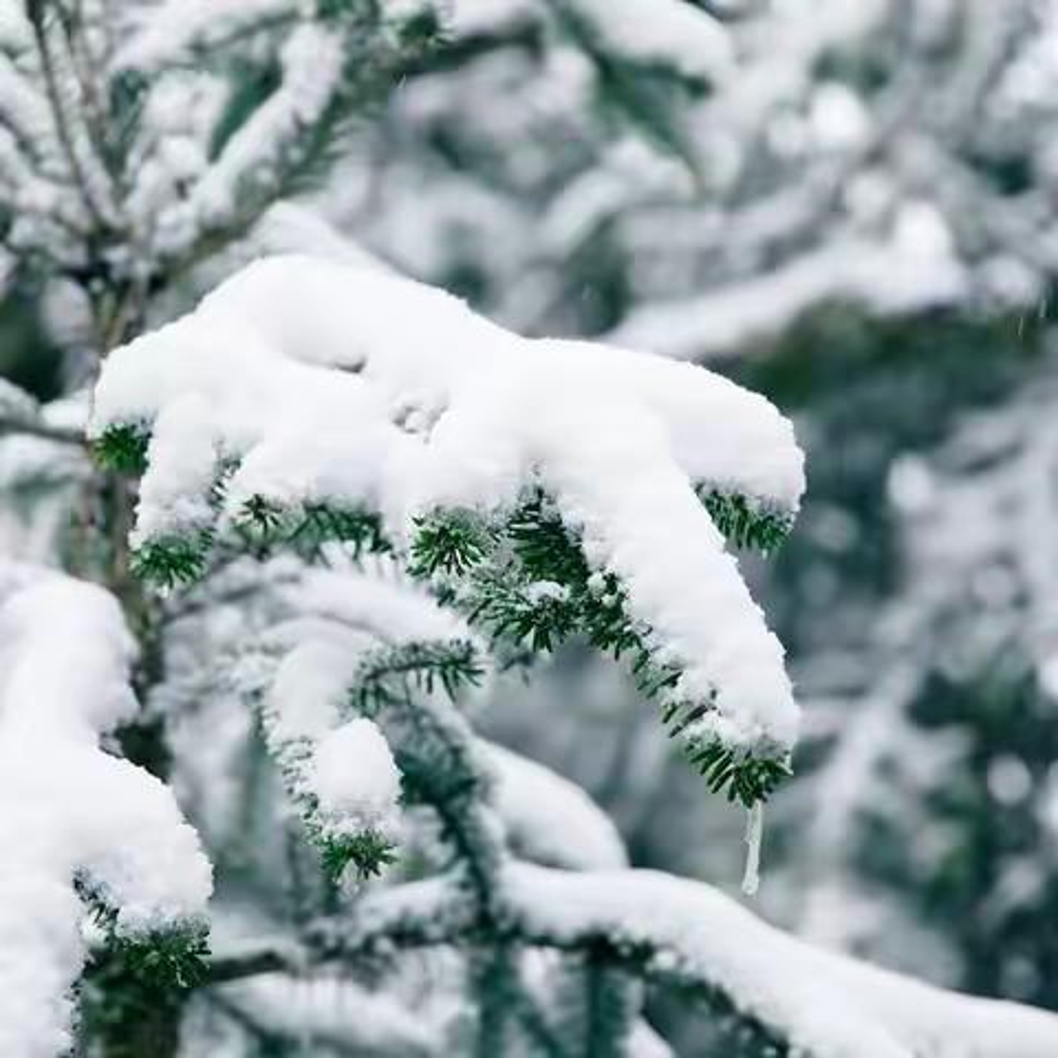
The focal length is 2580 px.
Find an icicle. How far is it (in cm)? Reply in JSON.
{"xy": [752, 847], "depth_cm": 116.1}
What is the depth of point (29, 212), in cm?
141.4
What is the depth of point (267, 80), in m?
1.545
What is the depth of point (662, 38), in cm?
157.8
